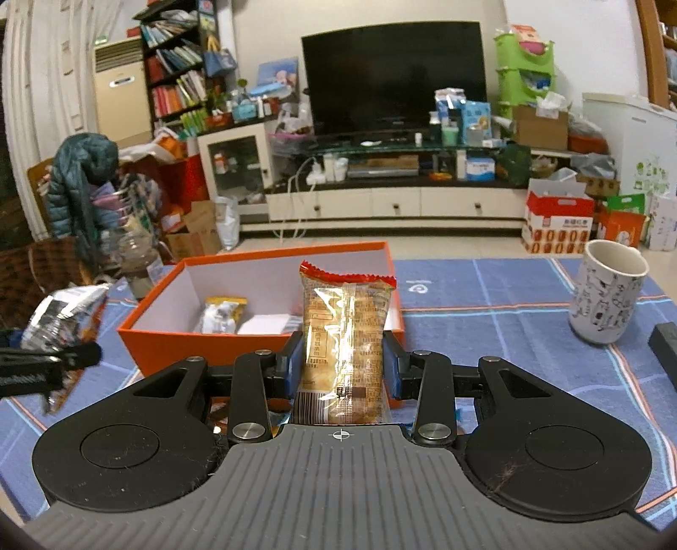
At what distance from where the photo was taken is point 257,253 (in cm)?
39.5

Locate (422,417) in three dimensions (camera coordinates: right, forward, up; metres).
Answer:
(0.017, 0.062, -0.033)

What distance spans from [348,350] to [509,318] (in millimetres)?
332

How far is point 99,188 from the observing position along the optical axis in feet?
3.78

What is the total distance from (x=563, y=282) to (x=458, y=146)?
114.5 cm

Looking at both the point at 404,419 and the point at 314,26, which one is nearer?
the point at 404,419

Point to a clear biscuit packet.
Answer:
(345, 334)

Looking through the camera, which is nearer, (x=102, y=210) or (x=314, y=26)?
(x=102, y=210)

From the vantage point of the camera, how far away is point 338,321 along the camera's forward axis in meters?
0.13

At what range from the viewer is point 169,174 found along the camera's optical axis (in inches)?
63.56

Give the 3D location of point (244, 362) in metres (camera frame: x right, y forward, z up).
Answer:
(-0.030, 0.088, -0.029)

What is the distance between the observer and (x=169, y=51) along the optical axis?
161.6 centimetres

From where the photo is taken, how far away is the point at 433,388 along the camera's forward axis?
0.07 metres

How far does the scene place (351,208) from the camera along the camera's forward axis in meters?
1.56

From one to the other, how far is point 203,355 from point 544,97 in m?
1.89

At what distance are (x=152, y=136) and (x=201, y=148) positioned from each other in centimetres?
68.0

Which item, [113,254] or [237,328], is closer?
[237,328]

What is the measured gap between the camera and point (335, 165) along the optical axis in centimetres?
154.3
